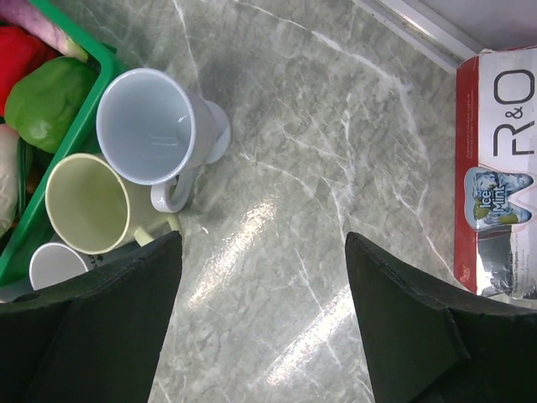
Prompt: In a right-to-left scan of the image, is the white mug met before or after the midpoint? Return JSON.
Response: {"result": "after"}

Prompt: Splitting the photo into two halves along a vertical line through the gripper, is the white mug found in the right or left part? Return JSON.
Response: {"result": "left"}

